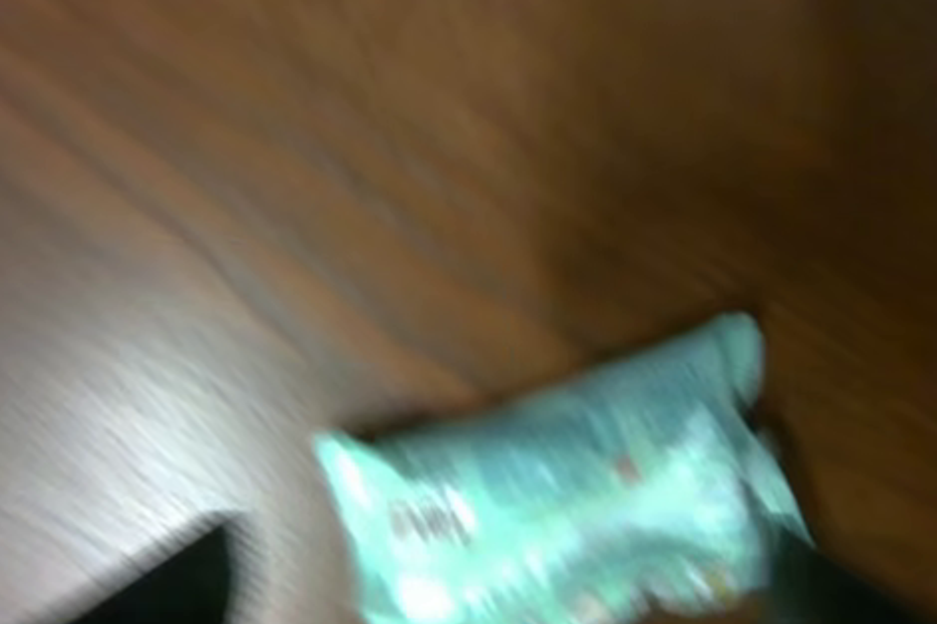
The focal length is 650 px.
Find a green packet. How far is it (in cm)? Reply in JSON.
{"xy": [549, 515], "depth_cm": 17.5}
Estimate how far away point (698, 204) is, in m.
0.192
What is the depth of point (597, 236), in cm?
19.1
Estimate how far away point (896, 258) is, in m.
0.198
